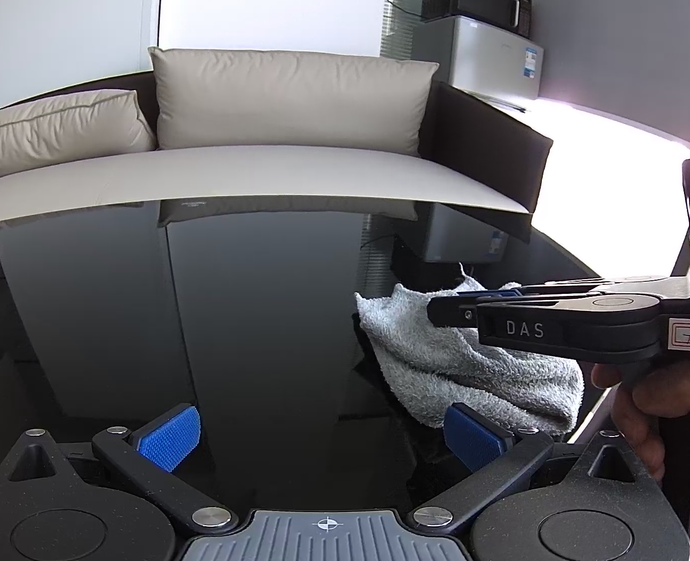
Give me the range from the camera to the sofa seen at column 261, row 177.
0.800 m.
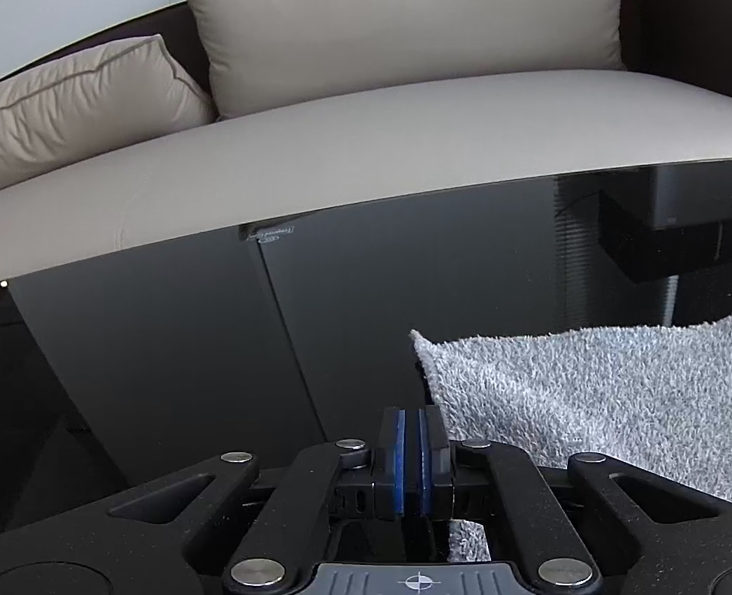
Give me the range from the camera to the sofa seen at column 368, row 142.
0.687 m.
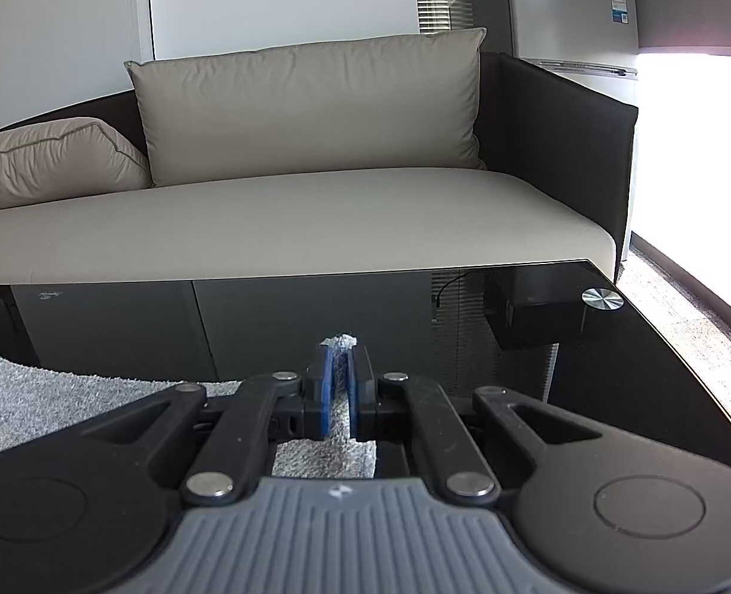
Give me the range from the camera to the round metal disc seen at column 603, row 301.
0.361 m.
